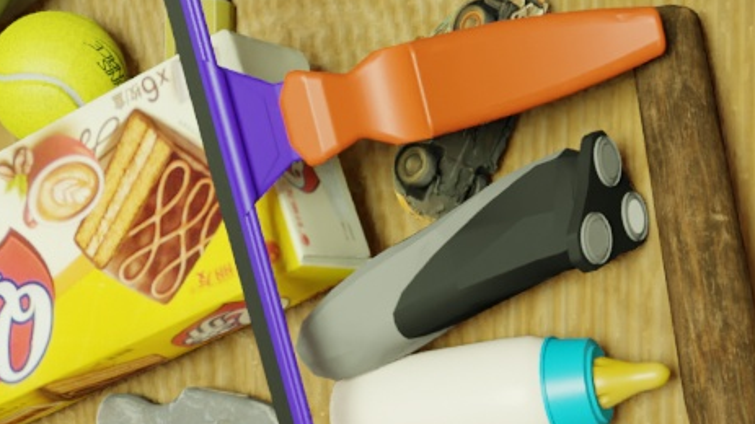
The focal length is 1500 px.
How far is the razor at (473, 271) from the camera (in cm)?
62.7
